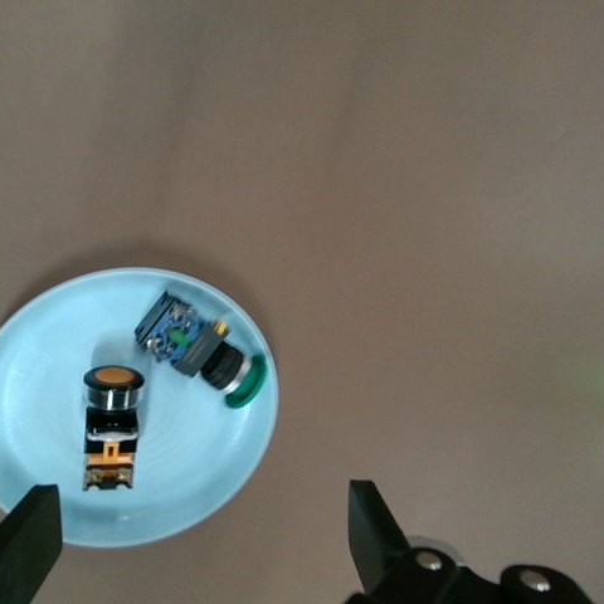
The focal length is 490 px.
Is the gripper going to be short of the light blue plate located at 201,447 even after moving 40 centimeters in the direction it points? No.
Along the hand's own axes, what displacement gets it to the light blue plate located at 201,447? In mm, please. 15 left, 49 down, 167 forward
